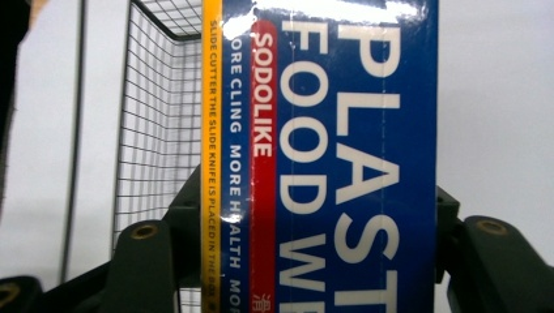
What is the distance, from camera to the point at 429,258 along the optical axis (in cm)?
6.7

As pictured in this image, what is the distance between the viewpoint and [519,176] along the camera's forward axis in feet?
0.75

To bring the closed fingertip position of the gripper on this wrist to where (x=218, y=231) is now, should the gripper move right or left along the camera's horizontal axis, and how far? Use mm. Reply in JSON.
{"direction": "left", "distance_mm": 22}

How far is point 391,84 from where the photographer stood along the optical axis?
2.55 inches

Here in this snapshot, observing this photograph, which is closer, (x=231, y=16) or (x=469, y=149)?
(x=231, y=16)

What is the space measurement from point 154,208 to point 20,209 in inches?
6.47

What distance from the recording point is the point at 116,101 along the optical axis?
0.31 meters

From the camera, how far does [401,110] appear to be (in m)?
0.07

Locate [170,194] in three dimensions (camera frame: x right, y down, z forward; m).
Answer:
(-0.105, 0.039, 0.282)

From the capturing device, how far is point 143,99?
0.987 feet

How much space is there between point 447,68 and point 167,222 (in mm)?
266

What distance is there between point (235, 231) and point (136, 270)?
2.2 cm

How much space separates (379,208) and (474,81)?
241mm

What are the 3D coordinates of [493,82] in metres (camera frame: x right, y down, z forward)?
(0.184, -0.062, 0.239)

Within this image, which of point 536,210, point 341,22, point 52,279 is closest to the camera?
point 341,22

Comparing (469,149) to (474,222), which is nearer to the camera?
(474,222)

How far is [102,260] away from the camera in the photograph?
0.29 meters

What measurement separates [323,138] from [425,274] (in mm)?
41

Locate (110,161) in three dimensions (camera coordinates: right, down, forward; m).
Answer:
(-0.176, 0.005, 0.299)

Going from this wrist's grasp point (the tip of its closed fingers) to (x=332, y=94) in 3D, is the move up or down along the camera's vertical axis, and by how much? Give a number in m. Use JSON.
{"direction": "up", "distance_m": 0.021}

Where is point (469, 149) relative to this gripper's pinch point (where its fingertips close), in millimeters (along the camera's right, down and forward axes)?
(153, -12, 124)

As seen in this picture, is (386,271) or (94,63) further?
(94,63)

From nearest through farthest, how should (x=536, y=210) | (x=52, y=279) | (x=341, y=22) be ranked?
(x=341, y=22)
(x=536, y=210)
(x=52, y=279)

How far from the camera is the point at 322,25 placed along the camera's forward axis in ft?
0.21

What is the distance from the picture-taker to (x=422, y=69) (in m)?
0.07

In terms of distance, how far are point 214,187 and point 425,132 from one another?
0.05 meters

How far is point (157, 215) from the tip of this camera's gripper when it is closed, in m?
0.22
